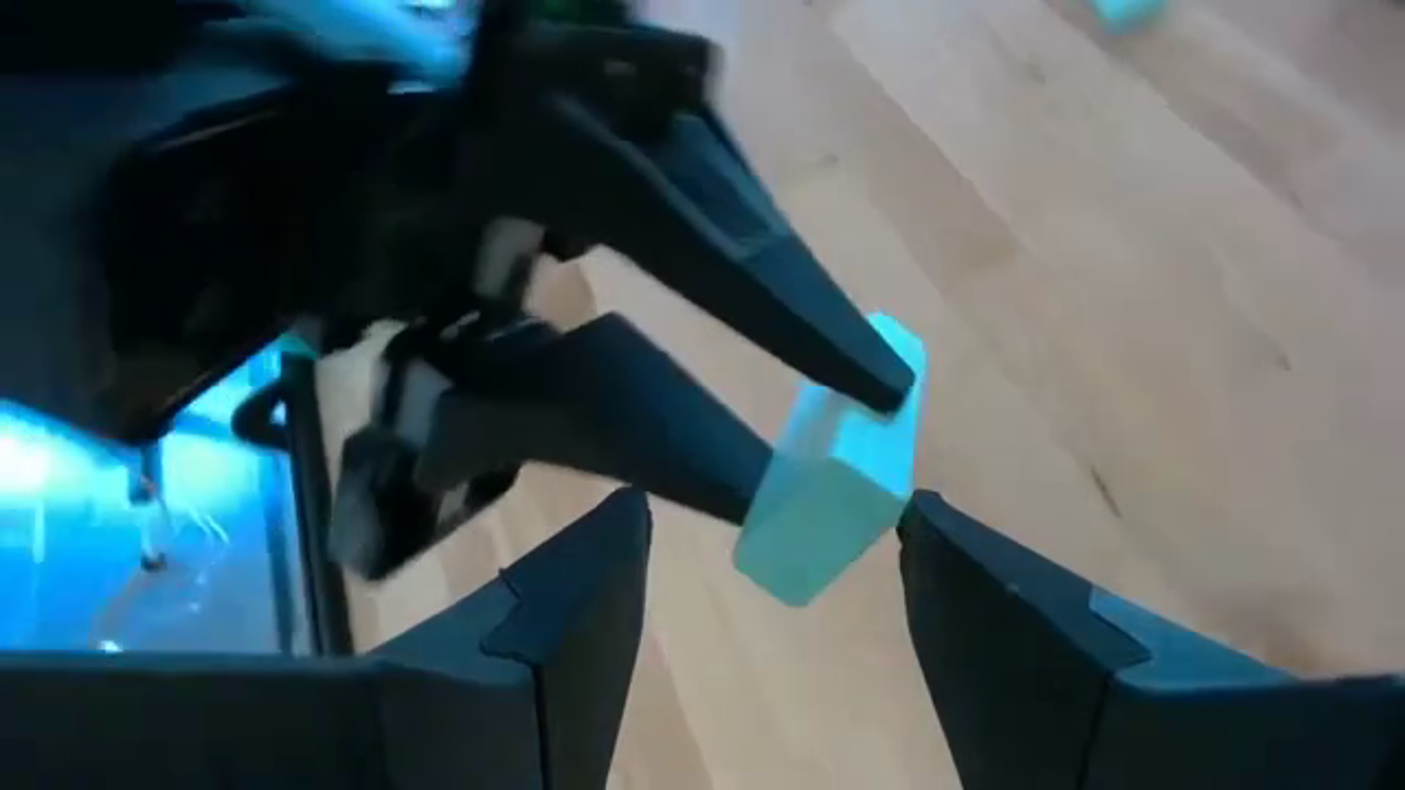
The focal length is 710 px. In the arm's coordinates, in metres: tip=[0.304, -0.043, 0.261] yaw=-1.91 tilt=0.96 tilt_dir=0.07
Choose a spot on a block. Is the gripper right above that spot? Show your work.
Block: pixel (830, 494)
Going straight down, the gripper lands at: (806, 548)
Gap right in the picture ≈ 0.007 m
Gap up in the picture ≈ 0.007 m
Picture right, in the arm's axes = (cos(yaw), sin(yaw)) = (cos(-1.91), sin(-1.91)) = (-0.333, -0.943)
Picture up, in the arm's axes = (-sin(yaw), cos(yaw)) = (0.943, -0.333)
Move = gap right × picture right + gap up × picture up = 0.007 × (-0.333, -0.943) + 0.007 × (0.943, -0.333) = (0.004, -0.009) m
New position = tip + move = (0.304, -0.043) + (0.004, -0.009) = (0.308, -0.052) m
Distance to move = √(0.004² + (-0.009)²) = 0.010 m
Lined up (within 0.02 m)? 0.010 < 0.02, so yes
